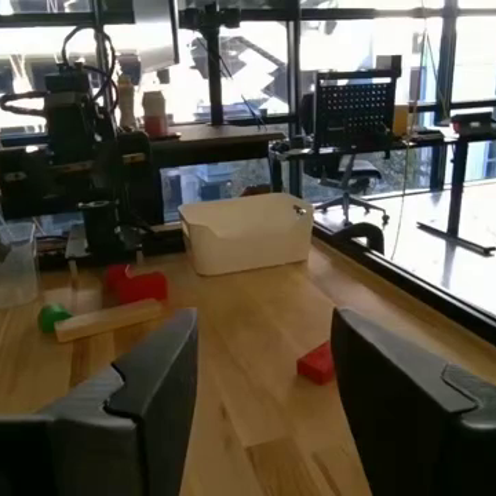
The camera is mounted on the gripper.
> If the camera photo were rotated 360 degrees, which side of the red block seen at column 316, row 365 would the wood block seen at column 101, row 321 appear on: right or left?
left
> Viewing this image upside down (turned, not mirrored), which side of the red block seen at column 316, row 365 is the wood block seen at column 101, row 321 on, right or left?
right
